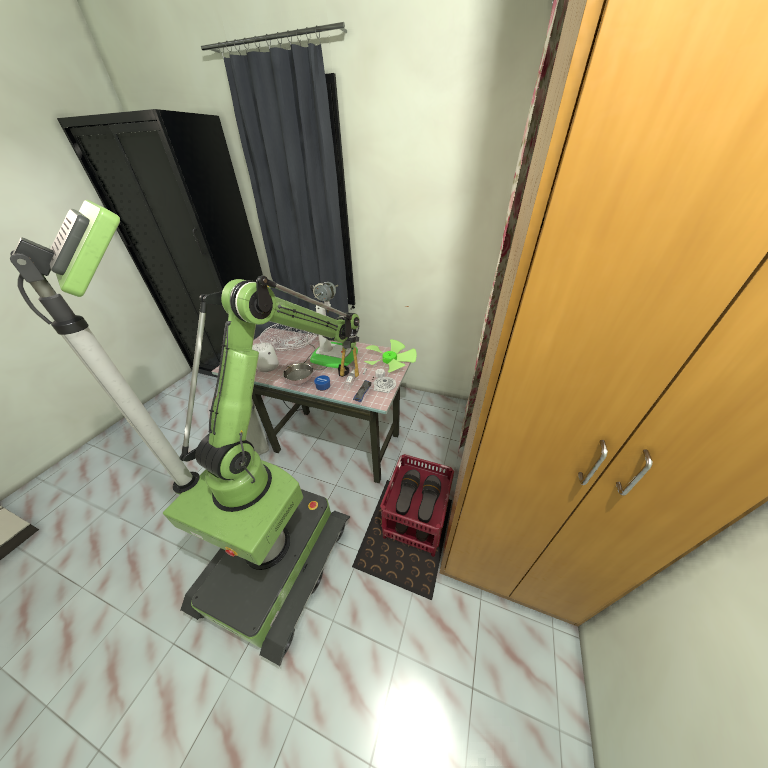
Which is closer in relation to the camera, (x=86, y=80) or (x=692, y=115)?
(x=692, y=115)

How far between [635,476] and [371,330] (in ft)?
6.23

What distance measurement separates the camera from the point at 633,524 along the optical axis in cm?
75.7

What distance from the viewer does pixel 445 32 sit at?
4.100 ft

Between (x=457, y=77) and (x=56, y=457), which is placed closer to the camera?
(x=457, y=77)

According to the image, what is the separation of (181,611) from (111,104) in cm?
301.1

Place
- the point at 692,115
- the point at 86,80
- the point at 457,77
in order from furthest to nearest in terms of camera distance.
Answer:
the point at 86,80
the point at 457,77
the point at 692,115

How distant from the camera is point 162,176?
5.465 ft

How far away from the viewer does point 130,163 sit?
1.69m

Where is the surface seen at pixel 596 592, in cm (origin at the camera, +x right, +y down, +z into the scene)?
(73.4, 72.0, 100.5)

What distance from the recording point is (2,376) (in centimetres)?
167.5

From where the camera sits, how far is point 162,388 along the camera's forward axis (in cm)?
255.9

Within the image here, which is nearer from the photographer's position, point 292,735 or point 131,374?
point 292,735

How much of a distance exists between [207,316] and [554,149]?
8.041 ft

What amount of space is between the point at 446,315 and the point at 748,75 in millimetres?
1705

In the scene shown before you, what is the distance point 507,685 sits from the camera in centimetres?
111.6

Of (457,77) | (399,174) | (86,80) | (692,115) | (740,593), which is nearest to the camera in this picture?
(692,115)

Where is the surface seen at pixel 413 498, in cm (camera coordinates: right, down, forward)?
(15.0, 58.1, 147.6)

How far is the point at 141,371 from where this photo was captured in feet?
7.78

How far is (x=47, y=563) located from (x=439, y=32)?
313.5 centimetres

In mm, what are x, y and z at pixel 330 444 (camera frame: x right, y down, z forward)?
(-378, 428, 2057)

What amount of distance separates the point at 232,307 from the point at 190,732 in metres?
1.50

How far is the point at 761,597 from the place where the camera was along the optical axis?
0.59 meters
